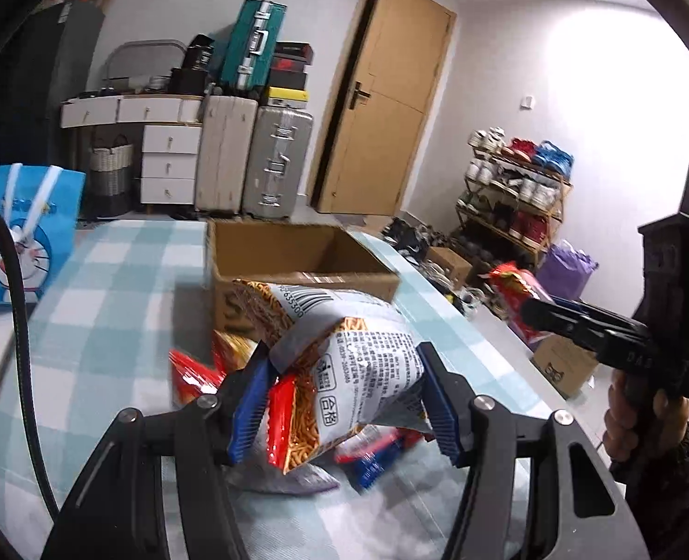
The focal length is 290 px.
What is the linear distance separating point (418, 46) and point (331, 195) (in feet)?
6.054

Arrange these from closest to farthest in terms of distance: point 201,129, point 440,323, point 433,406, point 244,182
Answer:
point 433,406 → point 440,323 → point 201,129 → point 244,182

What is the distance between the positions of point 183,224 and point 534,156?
6.359 ft

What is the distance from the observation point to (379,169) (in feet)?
9.331

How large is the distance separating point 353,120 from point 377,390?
2766mm

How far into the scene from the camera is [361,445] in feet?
0.711

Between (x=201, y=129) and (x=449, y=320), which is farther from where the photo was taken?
(x=201, y=129)

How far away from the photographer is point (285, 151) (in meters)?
1.881

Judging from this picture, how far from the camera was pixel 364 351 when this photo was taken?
0.097 meters

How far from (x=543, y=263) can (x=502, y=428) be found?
6.056 feet

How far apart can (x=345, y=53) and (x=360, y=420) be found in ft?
9.587

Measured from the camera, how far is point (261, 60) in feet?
4.983

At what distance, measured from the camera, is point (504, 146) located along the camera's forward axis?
65.64 inches

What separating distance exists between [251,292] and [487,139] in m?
2.175

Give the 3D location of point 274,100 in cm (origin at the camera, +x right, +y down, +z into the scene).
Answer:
(-50.8, -127.9, 172.3)

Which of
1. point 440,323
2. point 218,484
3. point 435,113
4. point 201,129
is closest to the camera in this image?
point 218,484

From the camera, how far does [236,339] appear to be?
28.3 centimetres

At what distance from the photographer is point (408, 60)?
215.1cm

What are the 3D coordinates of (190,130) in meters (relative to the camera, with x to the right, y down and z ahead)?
(-1.039, -0.991, 1.533)

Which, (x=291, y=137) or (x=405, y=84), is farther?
(x=405, y=84)

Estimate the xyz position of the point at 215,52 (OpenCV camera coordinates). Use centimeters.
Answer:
(-96.8, -168.5, 147.3)

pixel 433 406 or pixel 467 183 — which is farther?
pixel 467 183

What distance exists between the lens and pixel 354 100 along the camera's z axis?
2.264 metres
